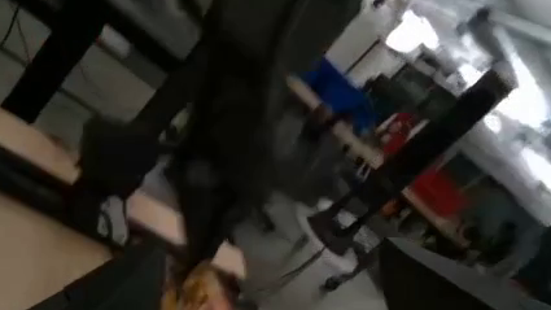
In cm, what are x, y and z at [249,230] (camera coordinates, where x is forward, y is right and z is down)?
(301.9, -19.2, 54.3)

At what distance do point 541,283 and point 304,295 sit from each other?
1.385 m

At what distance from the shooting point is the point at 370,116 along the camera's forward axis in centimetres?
279.1

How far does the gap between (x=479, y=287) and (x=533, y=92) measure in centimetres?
619.2

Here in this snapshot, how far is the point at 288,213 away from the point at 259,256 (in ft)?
2.320

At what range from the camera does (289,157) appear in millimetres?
255

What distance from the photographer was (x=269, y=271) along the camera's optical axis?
275.8cm

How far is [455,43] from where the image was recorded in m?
5.498

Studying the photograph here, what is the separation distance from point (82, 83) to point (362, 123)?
176.7 centimetres

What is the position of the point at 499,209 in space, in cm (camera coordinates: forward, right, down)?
(524.7, 263.7, 65.5)

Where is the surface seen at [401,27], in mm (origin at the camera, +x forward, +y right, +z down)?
(5612, 1560, -1589)

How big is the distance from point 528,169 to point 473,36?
1747 millimetres

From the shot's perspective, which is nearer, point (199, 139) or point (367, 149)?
point (199, 139)

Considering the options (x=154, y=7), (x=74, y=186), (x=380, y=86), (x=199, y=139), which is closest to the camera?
(x=199, y=139)

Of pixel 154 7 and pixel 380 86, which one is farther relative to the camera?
pixel 380 86

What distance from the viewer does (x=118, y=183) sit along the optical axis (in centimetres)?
57.4

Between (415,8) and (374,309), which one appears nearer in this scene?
(374,309)

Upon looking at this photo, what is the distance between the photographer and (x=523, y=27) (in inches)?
177.65

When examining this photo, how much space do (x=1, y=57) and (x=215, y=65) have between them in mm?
2453

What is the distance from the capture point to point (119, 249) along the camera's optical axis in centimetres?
62.5

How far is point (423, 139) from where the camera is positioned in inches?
70.51

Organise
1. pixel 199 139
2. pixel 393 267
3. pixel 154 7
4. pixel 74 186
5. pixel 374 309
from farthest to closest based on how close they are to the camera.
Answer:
pixel 374 309, pixel 154 7, pixel 74 186, pixel 199 139, pixel 393 267

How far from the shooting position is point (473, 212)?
5319 millimetres
